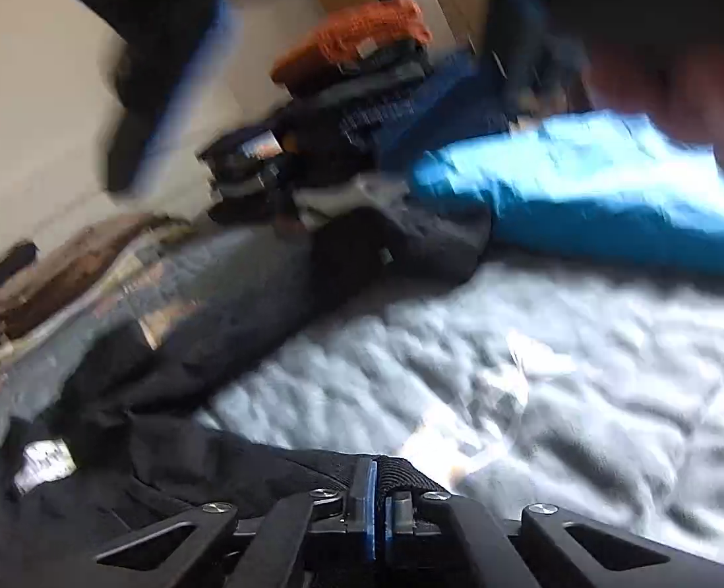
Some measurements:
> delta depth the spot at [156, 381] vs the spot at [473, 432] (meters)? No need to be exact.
0.13m
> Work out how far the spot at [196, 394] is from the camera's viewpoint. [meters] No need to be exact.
0.40m
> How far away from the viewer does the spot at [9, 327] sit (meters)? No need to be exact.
1.09m
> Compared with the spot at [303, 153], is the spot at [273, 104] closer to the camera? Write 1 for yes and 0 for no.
0
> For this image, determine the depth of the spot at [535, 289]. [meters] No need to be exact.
0.35m
